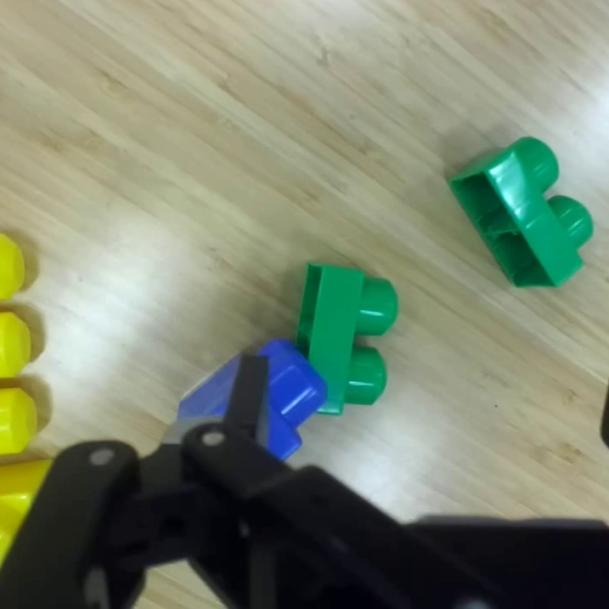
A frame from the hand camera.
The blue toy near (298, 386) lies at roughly 22.4 cm from the camera.
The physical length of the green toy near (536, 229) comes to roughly 6.4 cm.
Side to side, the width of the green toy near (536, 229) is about 3.8 cm.
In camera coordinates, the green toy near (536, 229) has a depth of 26.8 cm.
